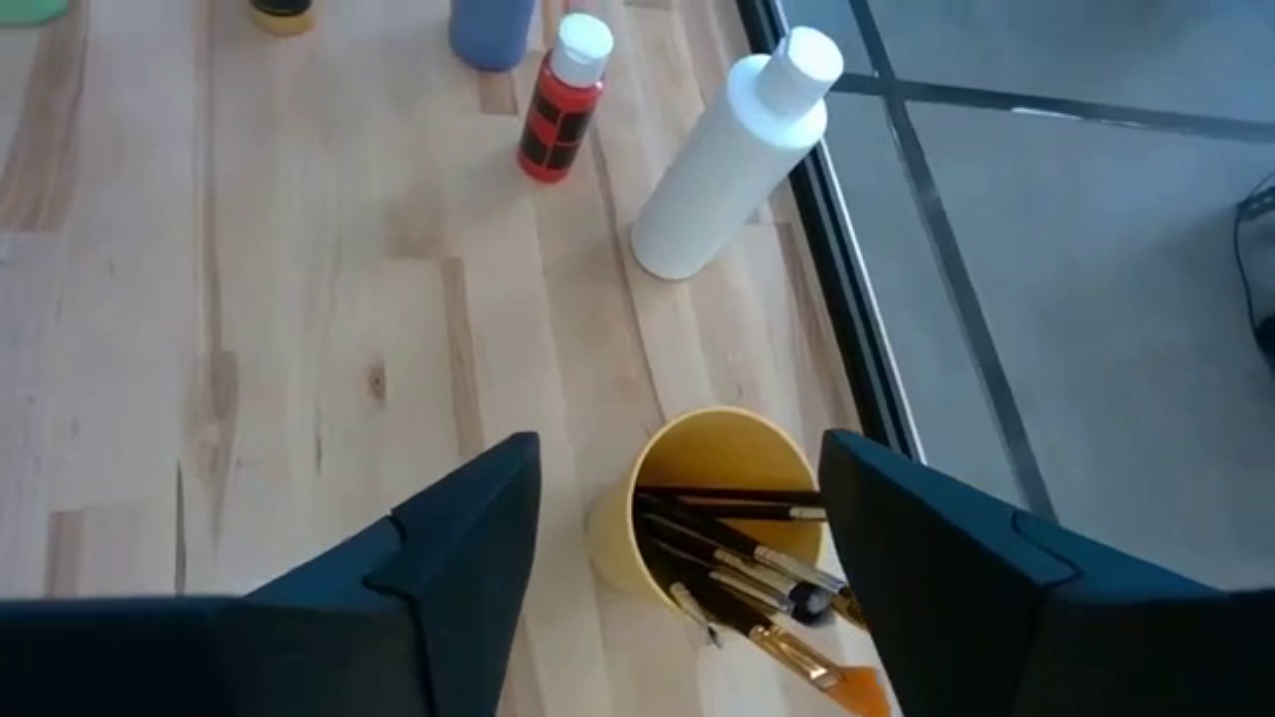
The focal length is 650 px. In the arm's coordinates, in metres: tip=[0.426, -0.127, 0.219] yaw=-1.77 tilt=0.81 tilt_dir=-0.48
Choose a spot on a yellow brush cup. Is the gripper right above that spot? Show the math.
Yellow brush cup: pixel (702, 494)
Where the gripper would land: (525, 572)
Gap right in the image: about 0.070 m
Gap up in the image: about 0.031 m
Image right, in the arm's axes = (cos(yaw), sin(yaw)) = (cos(-1.77), sin(-1.77)) = (-0.198, -0.980)
Image up, in the arm's axes = (-sin(yaw), cos(yaw)) = (0.980, -0.198)
Move = gap right * image right + gap up * image up = 0.070 * (-0.198, -0.980) + 0.031 * (0.980, -0.198) = (0.017, -0.075) m
New position = tip + move = (0.426, -0.127) + (0.017, -0.075) = (0.443, -0.202) m
Length of the move = sqrt(0.017^2 + (-0.075)^2) = 0.077 m
Lined up (within 0.02 m)? 0.077 >= 0.02, so no
